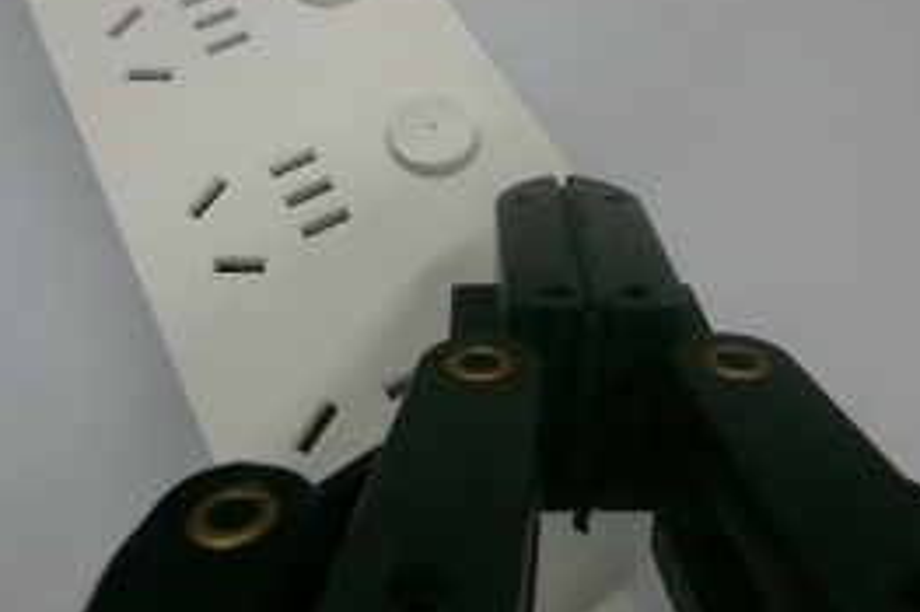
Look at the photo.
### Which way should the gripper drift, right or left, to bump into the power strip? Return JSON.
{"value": "left"}

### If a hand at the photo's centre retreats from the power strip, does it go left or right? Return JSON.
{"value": "right"}

